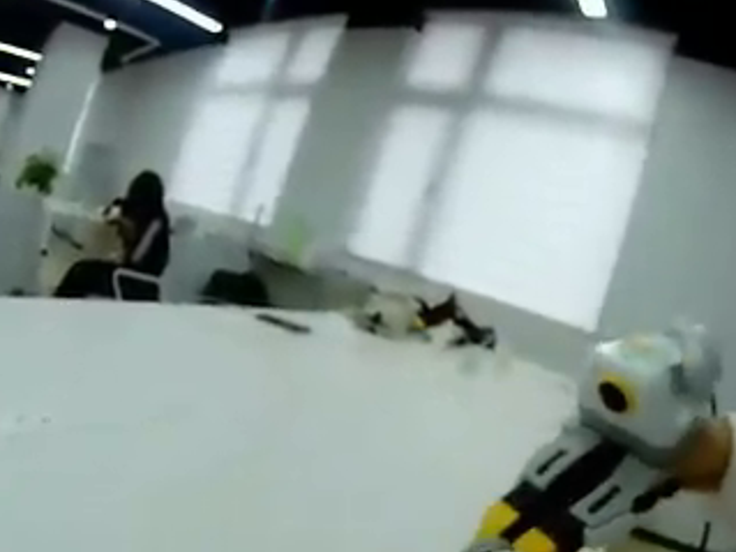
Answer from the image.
Euclidean the worktop seen at (102, 486)–the point at (340, 181) (meters)	2.9
closest between the point at (404, 91) and the worktop seen at (102, 486)	worktop seen at (102, 486)
the point at (626, 188) range from camera (meters)	2.2
the point at (688, 282) distance from viewpoint (meters)	2.0
the point at (536, 176)–the point at (626, 188) distance (meters)	0.5
